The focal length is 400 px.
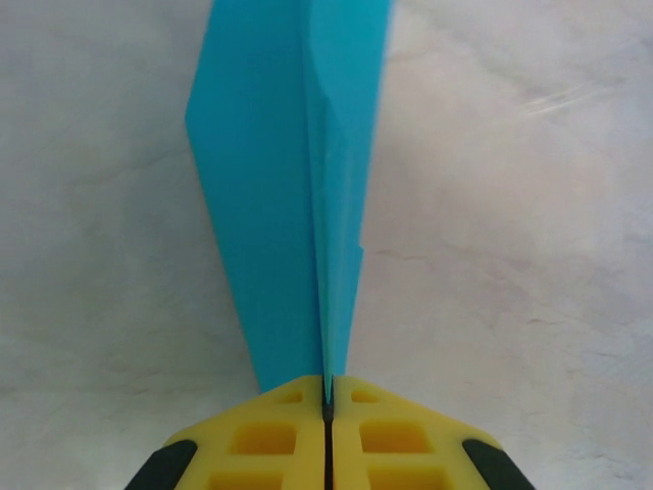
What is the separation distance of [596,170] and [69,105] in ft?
1.030

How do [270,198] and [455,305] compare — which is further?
[455,305]

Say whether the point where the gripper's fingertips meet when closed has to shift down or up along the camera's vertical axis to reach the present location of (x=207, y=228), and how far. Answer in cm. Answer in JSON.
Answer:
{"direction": "up", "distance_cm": 4.1}

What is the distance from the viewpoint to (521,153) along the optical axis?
0.764 feet

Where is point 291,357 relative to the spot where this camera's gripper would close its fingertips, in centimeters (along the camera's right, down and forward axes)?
(-1.2, 0.3, 4.6)

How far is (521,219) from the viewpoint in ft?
0.752

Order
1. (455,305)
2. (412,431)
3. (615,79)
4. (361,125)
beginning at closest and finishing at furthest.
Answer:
1. (412,431)
2. (361,125)
3. (455,305)
4. (615,79)

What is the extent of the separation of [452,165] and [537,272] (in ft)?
0.294

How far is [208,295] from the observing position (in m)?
0.134

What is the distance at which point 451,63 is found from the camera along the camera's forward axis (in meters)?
0.205

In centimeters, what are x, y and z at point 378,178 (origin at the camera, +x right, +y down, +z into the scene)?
(2.5, -3.0, 17.5)

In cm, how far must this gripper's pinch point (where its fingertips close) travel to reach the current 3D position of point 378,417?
2.5

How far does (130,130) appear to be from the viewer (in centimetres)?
12.3

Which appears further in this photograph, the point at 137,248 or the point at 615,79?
the point at 615,79

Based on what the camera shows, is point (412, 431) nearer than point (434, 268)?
Yes

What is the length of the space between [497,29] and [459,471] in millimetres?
246

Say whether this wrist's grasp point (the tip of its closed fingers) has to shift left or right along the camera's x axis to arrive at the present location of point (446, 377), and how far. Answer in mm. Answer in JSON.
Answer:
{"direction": "right", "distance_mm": 58}

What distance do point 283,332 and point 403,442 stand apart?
0.251ft

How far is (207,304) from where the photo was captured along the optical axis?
133 millimetres

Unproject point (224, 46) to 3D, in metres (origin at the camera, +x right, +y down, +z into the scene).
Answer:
(-0.034, -0.071, 0.142)

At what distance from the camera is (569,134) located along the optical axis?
0.263 meters

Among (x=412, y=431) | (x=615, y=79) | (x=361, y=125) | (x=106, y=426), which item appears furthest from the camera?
(x=615, y=79)

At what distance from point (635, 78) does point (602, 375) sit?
239mm

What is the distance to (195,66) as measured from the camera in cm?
13.5

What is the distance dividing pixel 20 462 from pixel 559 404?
26.4cm

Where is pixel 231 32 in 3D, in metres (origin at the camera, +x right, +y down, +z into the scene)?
(-0.033, -0.077, 0.143)

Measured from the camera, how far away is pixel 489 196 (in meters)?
0.215
